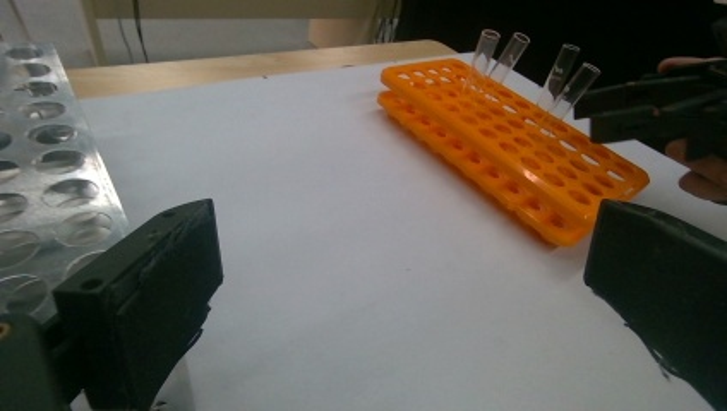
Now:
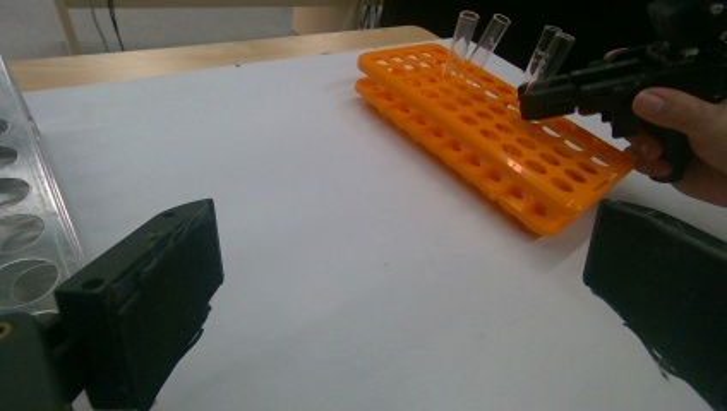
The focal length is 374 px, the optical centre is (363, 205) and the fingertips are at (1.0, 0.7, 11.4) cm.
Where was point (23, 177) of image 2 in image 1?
[91, 178]
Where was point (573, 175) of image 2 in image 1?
[590, 188]
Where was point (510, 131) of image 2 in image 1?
[528, 144]
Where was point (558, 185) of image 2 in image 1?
[574, 197]
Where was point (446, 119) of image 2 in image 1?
[466, 131]
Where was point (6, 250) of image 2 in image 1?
[81, 243]
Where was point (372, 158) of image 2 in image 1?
[394, 168]
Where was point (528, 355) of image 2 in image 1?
[545, 360]
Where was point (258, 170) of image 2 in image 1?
[284, 177]
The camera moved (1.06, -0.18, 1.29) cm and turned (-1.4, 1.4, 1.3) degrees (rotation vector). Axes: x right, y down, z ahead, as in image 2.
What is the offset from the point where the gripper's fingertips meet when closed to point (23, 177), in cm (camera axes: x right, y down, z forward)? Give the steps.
In image 1: (91, 178)
Lens distortion: small
Without the rotation = (91, 178) rotated by (1.4, -1.4, -1.3) degrees = (76, 175)
Shift in x = 76 - 23 = 53 px
Pixels from centre = 76 - 363 = -287 px
Depth = (focal length · move right - pixels from centre · move ahead) / shift = (374 · 1.06 - (-287) · 1.29) / 53 = (396.44 - (-370.23)) / 53 = 766.67 / 53 = 14.5 cm
Right of the camera ≈ -13.4 cm
Down from the camera ≈ -1.1 cm
From the fingertips = (right, down, depth) - fingertips = (-13.4, -1.1, 14.5) - (1.0, 0.7, 11.4) = (-14.4, -1.8, 3.1) cm
Between the fingers? no
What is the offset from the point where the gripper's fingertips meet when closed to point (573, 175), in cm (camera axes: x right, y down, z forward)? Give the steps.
In image 1: (590, 188)
Lens distortion: small
Without the rotation = (590, 188) rotated by (1.4, -1.4, -1.3) degrees = (577, 174)
Shift in x = 577 - 573 = 4 px, too small to triangulate
Depth by eye ≈ 28.7 cm
Right of the camera ≈ 16.3 cm
Down from the camera ≈ -2.3 cm
From the fingertips = (right, down, depth) - fingertips = (16.3, -2.3, 28.7) - (1.0, 0.7, 11.4) = (15.3, -3.0, 17.3) cm
Between the fingers? no
